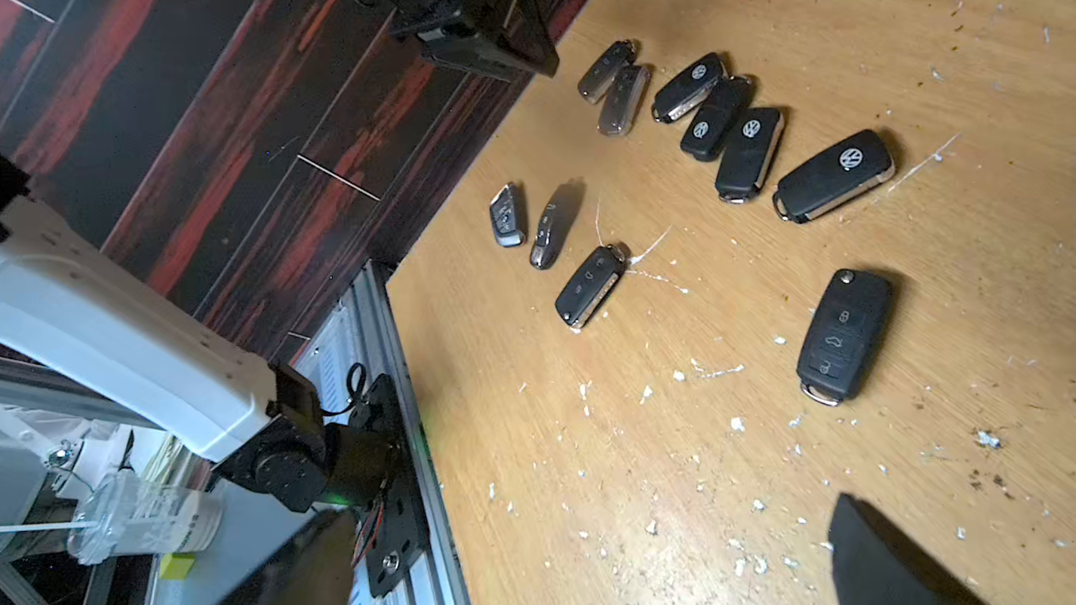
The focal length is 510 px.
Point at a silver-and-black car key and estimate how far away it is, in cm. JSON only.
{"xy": [749, 151], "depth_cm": 35.5}
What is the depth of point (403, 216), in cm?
71.6
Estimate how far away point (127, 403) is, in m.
0.341
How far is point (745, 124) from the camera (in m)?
0.365
